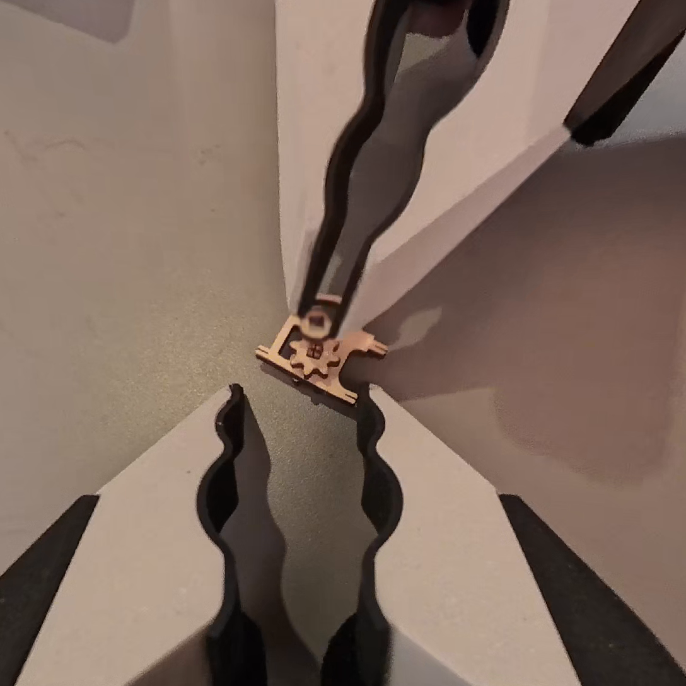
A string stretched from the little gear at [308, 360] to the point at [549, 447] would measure 7.6 cm.
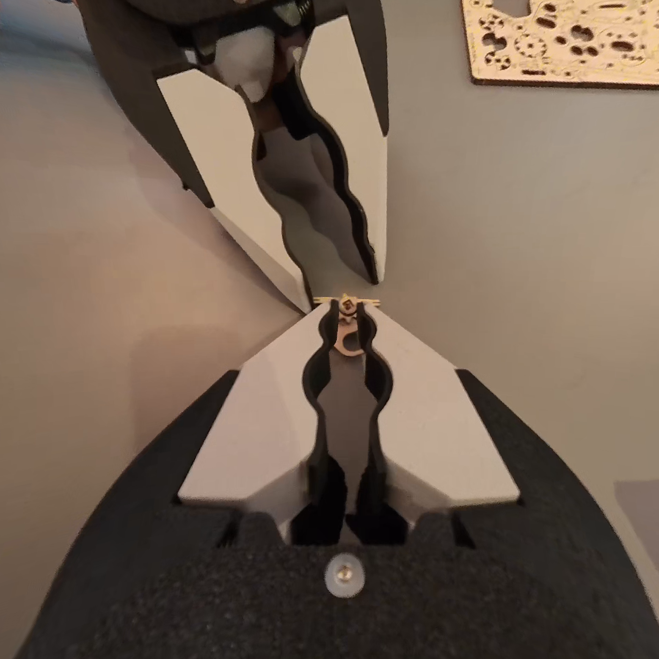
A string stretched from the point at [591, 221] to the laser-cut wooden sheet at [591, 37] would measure 14.4 cm.
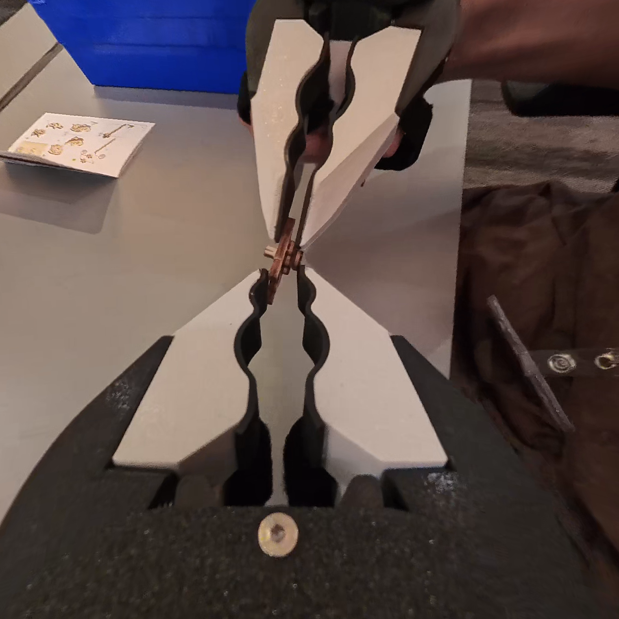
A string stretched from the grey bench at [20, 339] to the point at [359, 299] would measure 28.0 cm.
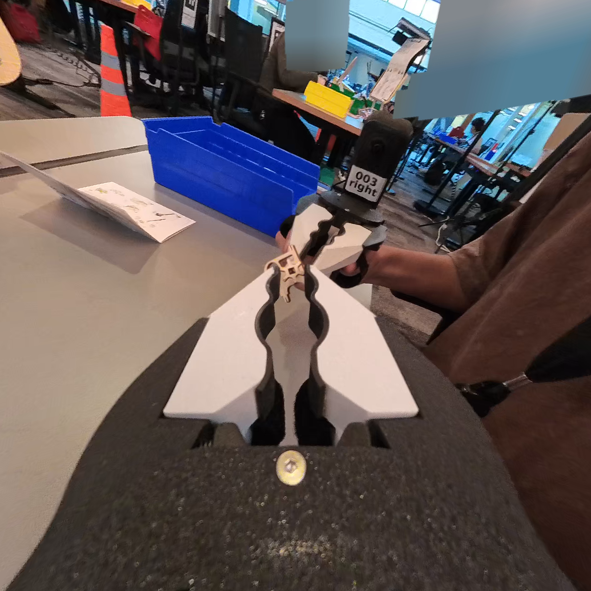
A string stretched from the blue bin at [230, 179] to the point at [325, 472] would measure 45.9 cm.
